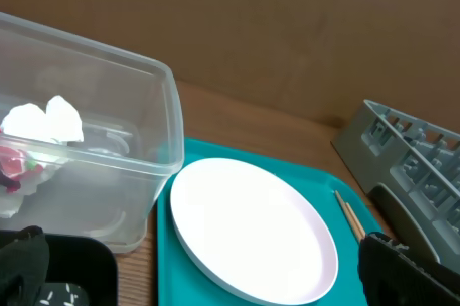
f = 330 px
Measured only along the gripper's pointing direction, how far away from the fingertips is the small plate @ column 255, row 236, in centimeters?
19 centimetres

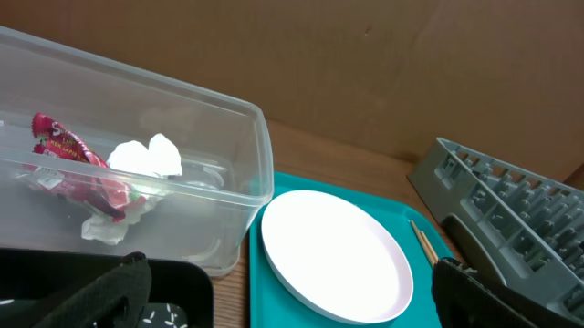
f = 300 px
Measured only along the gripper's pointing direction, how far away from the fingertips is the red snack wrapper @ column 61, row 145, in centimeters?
17 centimetres

